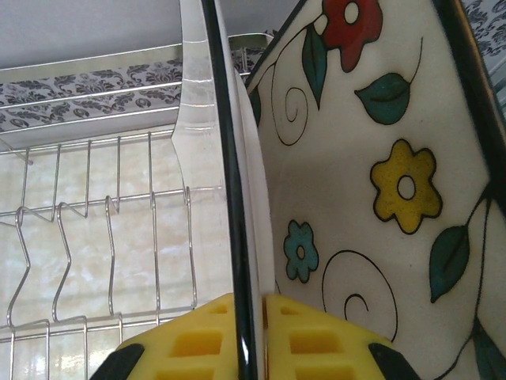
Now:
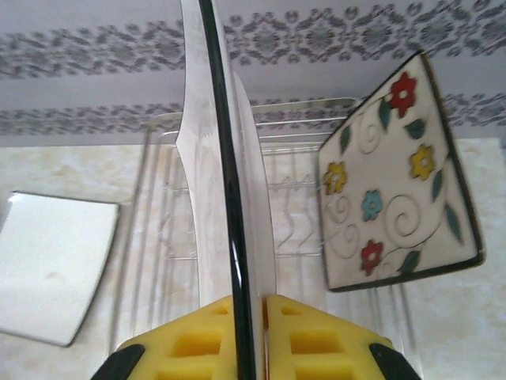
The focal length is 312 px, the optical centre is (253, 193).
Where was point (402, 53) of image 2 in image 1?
out of view
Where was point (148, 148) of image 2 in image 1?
out of view
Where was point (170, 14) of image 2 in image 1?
out of view
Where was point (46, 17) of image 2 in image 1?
out of view
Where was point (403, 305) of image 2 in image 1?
hidden
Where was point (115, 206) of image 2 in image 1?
out of view
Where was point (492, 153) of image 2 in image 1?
hidden
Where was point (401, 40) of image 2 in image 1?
out of view
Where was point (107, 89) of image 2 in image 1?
out of view
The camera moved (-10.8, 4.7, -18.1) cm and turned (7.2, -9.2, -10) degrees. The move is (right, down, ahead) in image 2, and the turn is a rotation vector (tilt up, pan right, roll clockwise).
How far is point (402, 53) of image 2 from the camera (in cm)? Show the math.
Same point in image 1: out of view, so can't triangulate
Depth ≈ 35.2 cm
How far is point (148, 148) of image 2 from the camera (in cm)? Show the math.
Same point in image 1: out of view, so can't triangulate
Depth ≈ 56.6 cm
